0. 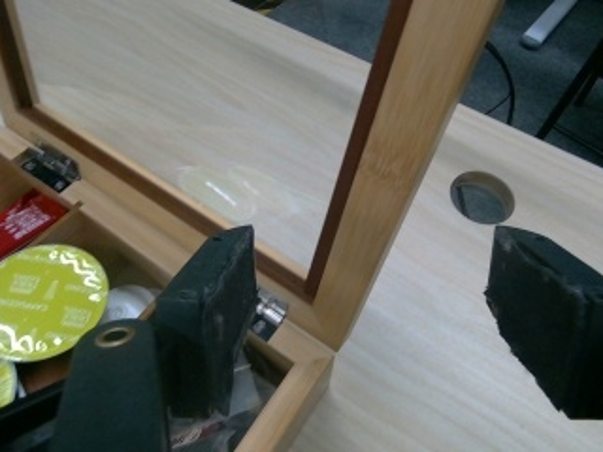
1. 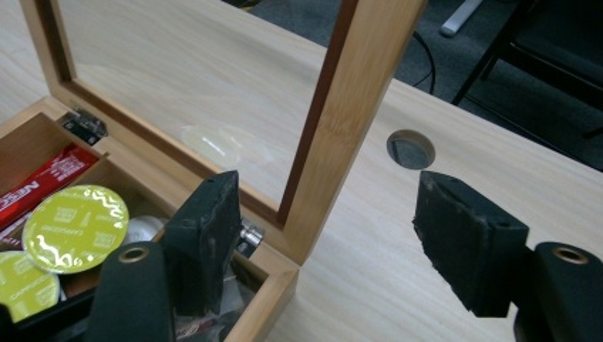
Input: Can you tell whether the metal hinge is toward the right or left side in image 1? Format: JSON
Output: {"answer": "left"}
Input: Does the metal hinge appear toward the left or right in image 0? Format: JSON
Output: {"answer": "left"}
